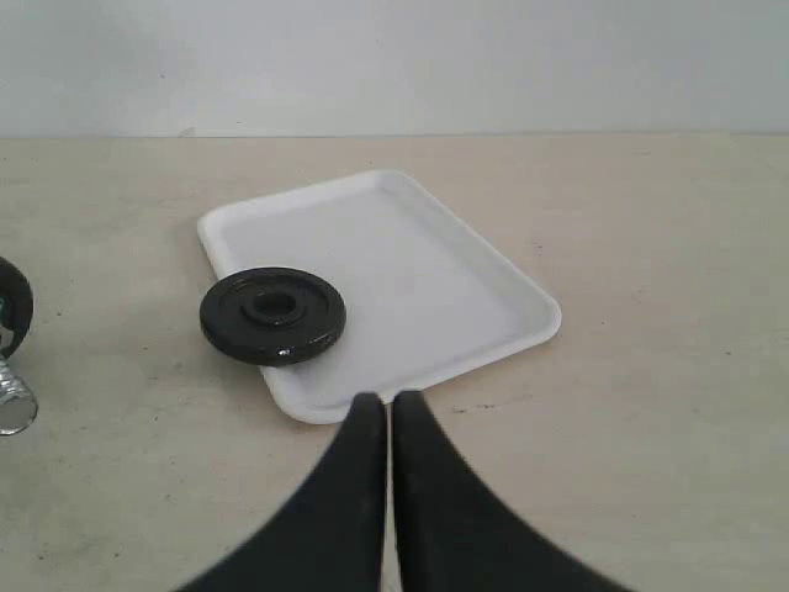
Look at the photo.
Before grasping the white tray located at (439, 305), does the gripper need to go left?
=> no
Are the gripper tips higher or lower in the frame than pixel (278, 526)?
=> higher
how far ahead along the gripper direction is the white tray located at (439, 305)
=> 294 mm
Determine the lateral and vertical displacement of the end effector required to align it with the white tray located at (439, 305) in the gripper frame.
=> 37 mm right / 103 mm down
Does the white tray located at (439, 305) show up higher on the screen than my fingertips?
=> yes
